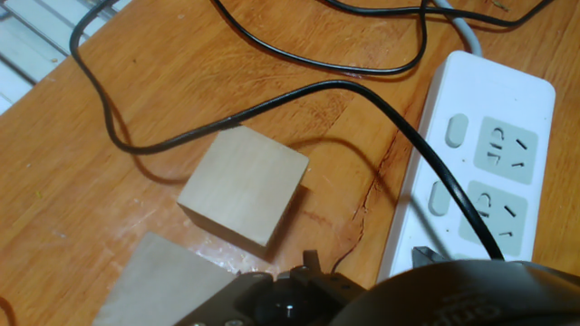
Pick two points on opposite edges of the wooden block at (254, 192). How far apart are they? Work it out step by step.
Actual span ≈ 4.9 cm
Edges: (198, 164), (287, 209)
Apparent span = √((287 - 198)² + (209 - 164)²) = 100 px
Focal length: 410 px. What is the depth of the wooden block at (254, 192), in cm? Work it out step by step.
Distance from the camera = focal length · actual span / apparent span = 410 · 4.9 / 100 = 20.1 cm
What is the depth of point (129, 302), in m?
0.17
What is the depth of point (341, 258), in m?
0.24
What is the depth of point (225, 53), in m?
0.28
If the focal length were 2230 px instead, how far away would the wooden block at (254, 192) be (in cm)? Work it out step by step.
Distance from the camera = focal length · actual span / apparent span = 2230 · 4.9 / 100 = 109.3 cm
